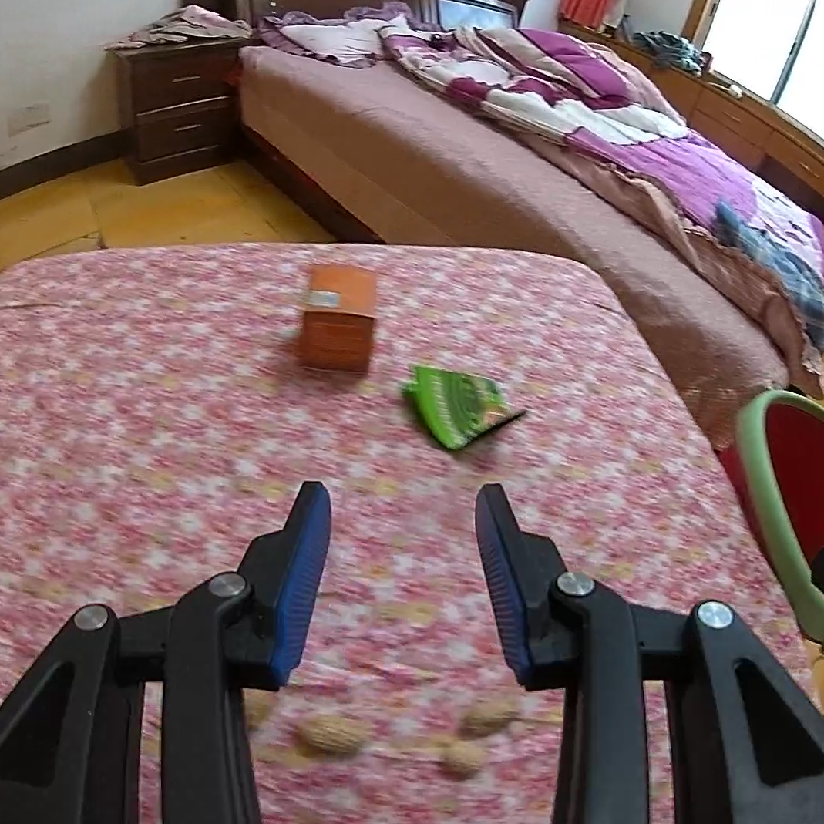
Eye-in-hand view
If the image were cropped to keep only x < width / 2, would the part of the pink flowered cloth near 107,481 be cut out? no
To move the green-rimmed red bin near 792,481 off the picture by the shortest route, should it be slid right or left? right
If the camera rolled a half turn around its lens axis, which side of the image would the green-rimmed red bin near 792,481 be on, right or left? left
